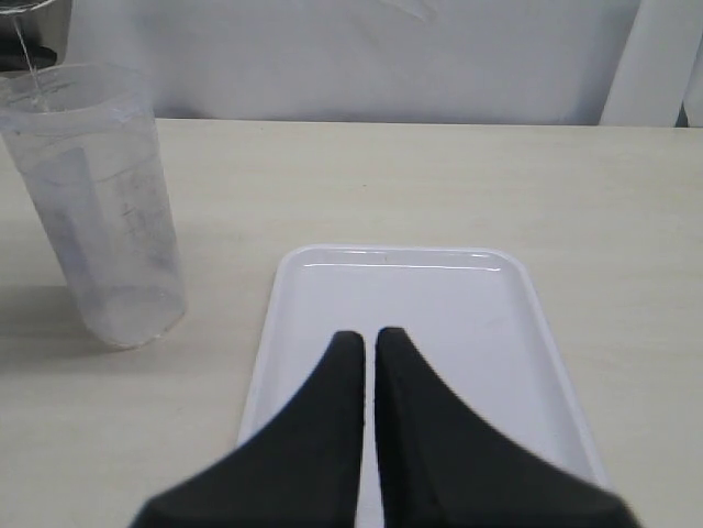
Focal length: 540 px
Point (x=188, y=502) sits 5.5cm from the camera.
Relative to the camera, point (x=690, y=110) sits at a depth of 68.2cm.
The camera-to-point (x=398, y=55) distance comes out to 66.1cm.
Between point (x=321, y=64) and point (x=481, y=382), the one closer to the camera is point (x=481, y=382).
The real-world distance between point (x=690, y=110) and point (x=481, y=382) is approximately 53.8cm.
